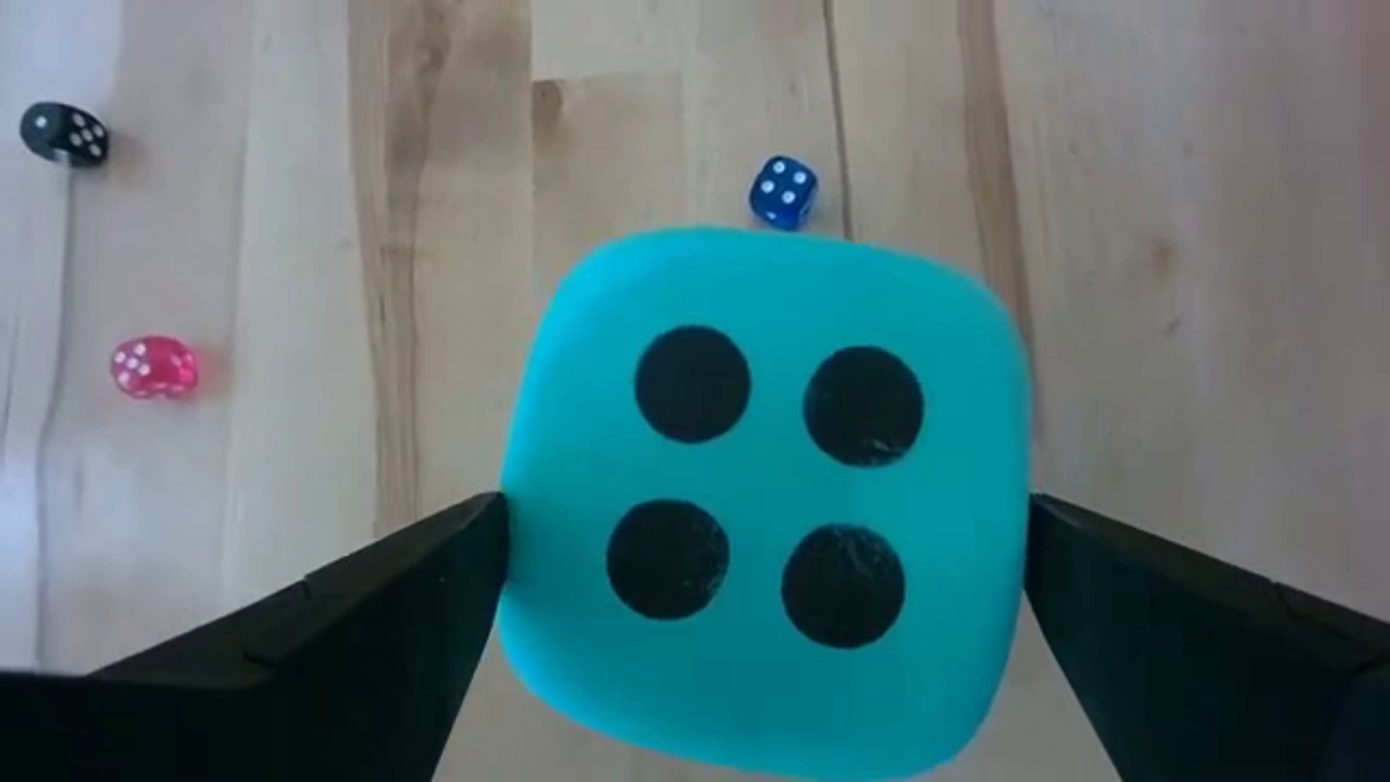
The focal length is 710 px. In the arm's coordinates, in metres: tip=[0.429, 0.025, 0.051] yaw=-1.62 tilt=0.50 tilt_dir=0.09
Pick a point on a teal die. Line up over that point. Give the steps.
Teal die: at (759, 500)
Spot straight below the gripper: (765, 520)
Error right in the image ~ -0.001 m
Error up in the image ~ 0.003 m
Image right, in the arm's axes = (cos(yaw), sin(yaw)) = (cos(-1.62), sin(-1.62)) = (-0.049, -0.999)
Image up, in the arm's axes = (-sin(yaw), cos(yaw)) = (0.999, -0.049)
Move = error right * image right + error up * image up = -0.001 * (-0.049, -0.999) + 0.003 * (0.999, -0.049) = (0.003, 0.001) m
Target = tip + move = (0.429, 0.025) + (0.003, 0.001) = (0.432, 0.026) m
Length of the move = sqrt(0.003**2 + 0.001**2) = 0.003 m
Lined up already (within 0.02 m)? 0.003 < 0.02, so yes
